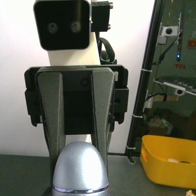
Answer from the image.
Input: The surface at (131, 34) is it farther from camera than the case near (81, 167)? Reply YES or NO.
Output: YES
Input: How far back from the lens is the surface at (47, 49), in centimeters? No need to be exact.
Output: The depth is 15 centimeters.
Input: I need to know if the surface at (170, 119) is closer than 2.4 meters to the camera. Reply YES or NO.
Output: NO
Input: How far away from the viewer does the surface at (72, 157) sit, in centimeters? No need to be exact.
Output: Estimated at 10 centimeters.
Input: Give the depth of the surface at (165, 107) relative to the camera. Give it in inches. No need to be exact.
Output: It's roughly 117 inches from the lens.
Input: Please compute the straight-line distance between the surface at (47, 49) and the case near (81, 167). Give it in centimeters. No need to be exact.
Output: Looks like 10 centimeters.
